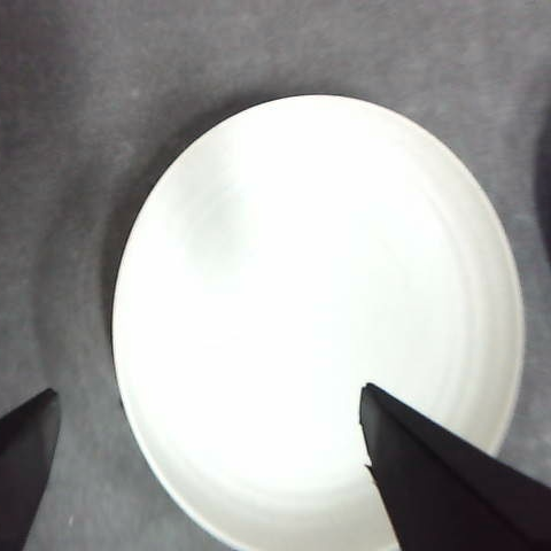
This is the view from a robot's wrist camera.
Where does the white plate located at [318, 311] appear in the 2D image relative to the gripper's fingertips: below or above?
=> above
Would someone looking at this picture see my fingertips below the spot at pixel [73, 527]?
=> no
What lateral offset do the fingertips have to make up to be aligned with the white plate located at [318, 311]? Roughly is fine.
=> right: 2 inches
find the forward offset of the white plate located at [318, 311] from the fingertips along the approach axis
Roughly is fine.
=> 5 inches
